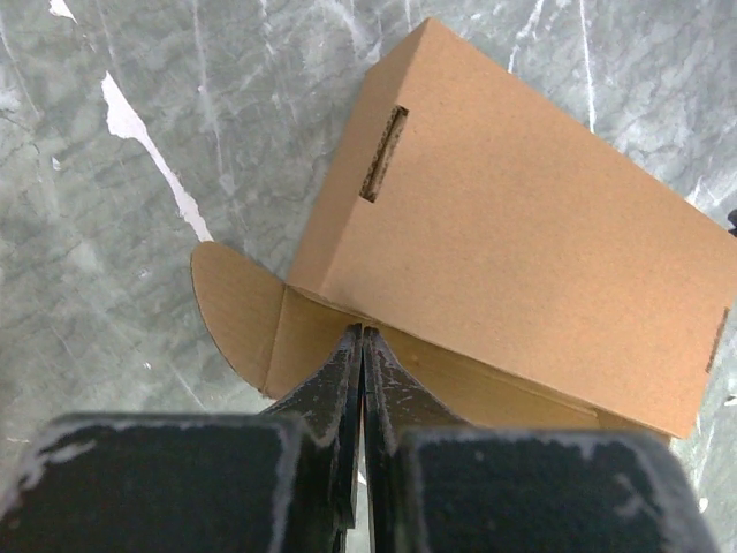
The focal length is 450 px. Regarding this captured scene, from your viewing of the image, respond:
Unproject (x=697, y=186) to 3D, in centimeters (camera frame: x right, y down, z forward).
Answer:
(19.4, -5.5, 26.2)

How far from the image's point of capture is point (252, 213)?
0.170 meters

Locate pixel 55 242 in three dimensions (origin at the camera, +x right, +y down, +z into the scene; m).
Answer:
(-0.103, -0.012, 0.148)

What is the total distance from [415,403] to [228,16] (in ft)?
0.500

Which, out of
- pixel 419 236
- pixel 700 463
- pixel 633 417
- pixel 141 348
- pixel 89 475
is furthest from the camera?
pixel 700 463

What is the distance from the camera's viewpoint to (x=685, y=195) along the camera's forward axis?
10.18 inches

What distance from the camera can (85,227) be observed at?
150mm

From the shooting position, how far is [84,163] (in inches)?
5.85

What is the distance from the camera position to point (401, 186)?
0.133 meters

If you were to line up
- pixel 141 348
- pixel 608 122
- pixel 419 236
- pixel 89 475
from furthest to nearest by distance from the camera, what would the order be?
pixel 608 122 → pixel 141 348 → pixel 419 236 → pixel 89 475

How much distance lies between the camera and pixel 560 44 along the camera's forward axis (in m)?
0.217

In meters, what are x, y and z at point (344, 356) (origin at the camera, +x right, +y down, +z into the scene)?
(-0.006, 0.020, 0.117)

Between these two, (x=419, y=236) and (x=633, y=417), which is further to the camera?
(x=633, y=417)

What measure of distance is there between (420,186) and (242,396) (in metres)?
0.105

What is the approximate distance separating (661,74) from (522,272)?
179 mm

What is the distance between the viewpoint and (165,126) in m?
0.157

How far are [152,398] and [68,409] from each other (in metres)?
0.026

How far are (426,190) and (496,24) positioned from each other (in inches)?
4.65

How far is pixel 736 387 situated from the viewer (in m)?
0.292

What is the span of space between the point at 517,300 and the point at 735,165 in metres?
0.226

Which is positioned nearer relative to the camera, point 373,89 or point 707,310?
point 373,89

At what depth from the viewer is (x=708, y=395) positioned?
282 millimetres

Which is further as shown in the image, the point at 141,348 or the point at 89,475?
the point at 141,348
